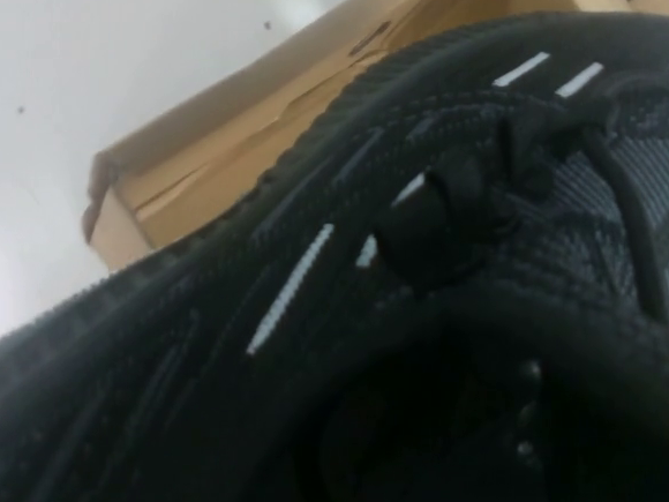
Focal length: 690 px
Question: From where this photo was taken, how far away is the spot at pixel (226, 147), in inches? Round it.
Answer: 10in

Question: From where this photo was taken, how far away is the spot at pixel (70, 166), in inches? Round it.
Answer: 14in

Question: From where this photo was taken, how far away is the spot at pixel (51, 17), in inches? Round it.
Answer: 14in

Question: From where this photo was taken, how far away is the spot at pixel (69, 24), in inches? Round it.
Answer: 14in

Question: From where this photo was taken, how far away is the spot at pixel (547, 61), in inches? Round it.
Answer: 6in

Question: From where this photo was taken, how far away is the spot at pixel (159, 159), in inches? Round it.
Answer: 9in

